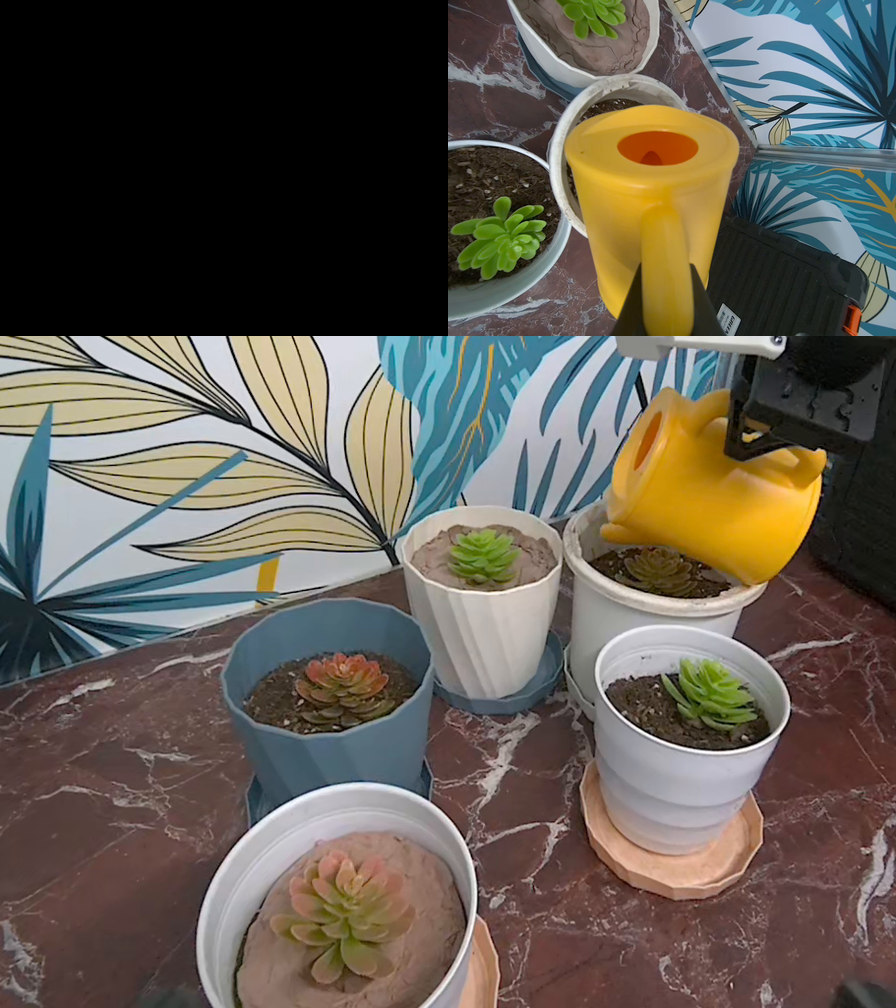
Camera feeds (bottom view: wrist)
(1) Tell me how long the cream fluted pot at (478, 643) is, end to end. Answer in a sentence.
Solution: It comes to about 169 mm.
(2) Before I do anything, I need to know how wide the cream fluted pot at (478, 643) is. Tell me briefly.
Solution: Roughly 119 mm.
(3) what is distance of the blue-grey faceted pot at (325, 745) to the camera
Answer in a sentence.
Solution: I'd estimate 388 mm.
